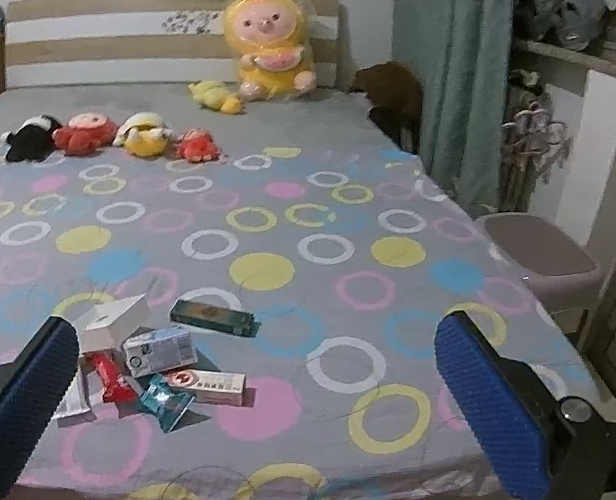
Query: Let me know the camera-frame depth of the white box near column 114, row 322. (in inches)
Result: About 19.7 inches from the camera.
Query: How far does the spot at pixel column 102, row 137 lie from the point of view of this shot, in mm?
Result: 1207 millimetres.
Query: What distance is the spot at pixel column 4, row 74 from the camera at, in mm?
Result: Roughly 1913 millimetres from the viewpoint.
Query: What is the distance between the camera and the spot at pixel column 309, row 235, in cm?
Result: The depth is 88.3 centimetres.
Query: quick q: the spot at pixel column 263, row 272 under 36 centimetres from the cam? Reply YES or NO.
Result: NO.
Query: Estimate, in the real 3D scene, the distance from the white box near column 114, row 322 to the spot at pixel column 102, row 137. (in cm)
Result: ~91.0 centimetres
